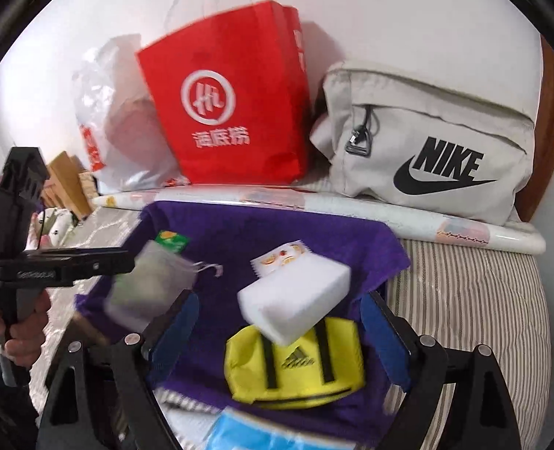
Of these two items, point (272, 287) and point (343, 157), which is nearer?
point (272, 287)

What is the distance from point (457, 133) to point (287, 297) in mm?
257

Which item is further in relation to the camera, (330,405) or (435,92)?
(435,92)

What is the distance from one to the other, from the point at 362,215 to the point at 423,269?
0.097m

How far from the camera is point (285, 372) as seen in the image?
0.502 ft

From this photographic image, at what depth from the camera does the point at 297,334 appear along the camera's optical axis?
147 millimetres

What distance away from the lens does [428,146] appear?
0.662ft

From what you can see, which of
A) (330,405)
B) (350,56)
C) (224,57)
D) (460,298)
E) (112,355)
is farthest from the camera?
(350,56)

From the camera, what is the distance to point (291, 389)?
0.141 m

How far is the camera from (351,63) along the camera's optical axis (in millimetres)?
214

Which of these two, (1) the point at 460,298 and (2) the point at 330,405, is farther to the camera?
(1) the point at 460,298

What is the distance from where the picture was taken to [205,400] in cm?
13.0

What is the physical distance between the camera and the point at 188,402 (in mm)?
154

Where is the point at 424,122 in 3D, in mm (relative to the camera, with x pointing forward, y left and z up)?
(197, -165, 118)

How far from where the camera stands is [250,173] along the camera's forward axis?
0.346 meters

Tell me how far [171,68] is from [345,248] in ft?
1.098

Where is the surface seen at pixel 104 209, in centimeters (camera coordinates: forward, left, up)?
(42.5, 41.0, 4.1)

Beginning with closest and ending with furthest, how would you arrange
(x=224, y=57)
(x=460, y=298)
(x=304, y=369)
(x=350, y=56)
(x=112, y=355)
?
(x=112, y=355)
(x=304, y=369)
(x=460, y=298)
(x=224, y=57)
(x=350, y=56)

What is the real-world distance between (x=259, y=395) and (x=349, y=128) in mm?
293

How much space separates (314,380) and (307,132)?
0.314 metres

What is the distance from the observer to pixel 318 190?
0.336 m

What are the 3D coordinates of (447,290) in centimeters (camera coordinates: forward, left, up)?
(19.1, -18.9, -7.1)

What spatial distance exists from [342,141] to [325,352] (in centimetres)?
23.7
